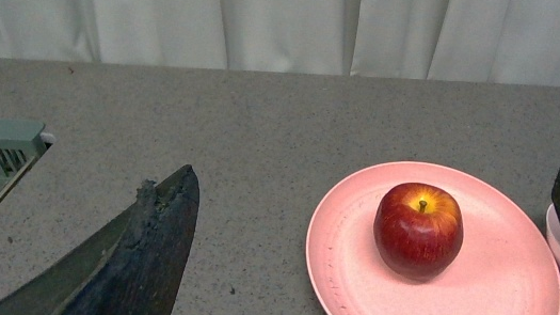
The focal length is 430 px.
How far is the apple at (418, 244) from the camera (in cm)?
36.7
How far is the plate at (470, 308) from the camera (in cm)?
39.5
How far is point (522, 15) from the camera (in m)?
0.655
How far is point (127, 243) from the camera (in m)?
0.071
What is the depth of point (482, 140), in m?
0.581
